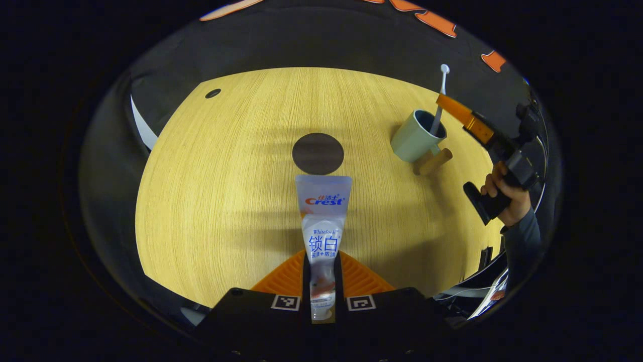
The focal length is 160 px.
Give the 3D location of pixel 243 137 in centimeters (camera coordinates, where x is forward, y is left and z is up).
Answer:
(22.8, 12.3, 8.6)

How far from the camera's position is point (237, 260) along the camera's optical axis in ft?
0.552

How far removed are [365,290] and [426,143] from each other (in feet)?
0.713

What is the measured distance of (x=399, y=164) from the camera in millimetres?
234

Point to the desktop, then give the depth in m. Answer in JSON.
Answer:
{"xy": [221, 191], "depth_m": 0.196}

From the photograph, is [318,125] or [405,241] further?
[318,125]

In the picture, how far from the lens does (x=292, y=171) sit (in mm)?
214

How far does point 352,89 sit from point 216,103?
0.991 ft

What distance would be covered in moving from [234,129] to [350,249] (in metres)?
0.274

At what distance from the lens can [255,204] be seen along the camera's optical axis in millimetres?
195

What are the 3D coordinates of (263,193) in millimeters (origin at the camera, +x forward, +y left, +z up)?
(200, 74, -13)

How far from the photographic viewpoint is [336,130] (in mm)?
243

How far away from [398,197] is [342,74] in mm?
361

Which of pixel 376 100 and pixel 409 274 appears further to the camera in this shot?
pixel 376 100

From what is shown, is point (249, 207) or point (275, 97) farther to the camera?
point (275, 97)

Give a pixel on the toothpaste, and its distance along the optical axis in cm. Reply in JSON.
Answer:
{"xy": [322, 215], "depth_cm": 11.1}

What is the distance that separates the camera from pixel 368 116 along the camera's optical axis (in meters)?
0.264

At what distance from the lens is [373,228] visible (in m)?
0.195

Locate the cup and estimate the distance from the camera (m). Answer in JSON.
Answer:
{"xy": [417, 137], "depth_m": 0.188}

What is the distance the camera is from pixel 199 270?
0.499 ft

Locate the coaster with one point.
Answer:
(318,153)
